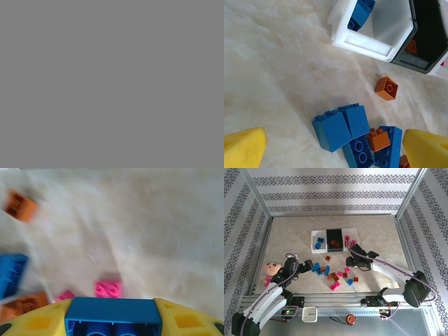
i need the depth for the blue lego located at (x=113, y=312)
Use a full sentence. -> Looking through the camera, the blue lego located at (x=113, y=312) is about 2.8 inches away.
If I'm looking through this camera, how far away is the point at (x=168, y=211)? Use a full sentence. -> The z-distance from the camera to the point at (x=168, y=211) is 7.2 inches.
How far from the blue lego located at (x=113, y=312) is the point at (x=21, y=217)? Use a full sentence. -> Going straight from the point at (x=21, y=217) to the blue lego located at (x=113, y=312) covers 7.4 inches.
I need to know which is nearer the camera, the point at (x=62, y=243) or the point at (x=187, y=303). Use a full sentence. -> For the point at (x=62, y=243) versus the point at (x=187, y=303), closer to the camera is the point at (x=187, y=303).
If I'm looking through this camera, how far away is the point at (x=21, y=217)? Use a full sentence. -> Along the camera's viewing axis, the point at (x=21, y=217) is 7.7 inches out.
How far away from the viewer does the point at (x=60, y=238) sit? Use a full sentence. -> Seen from the camera, the point at (x=60, y=238) lies at a depth of 8.3 inches.
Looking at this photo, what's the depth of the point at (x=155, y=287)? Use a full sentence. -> From the viewpoint of this photo, the point at (x=155, y=287) is 7.4 inches away.
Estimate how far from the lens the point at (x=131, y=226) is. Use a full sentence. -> From the lens, the point at (x=131, y=226) is about 7.5 inches away.
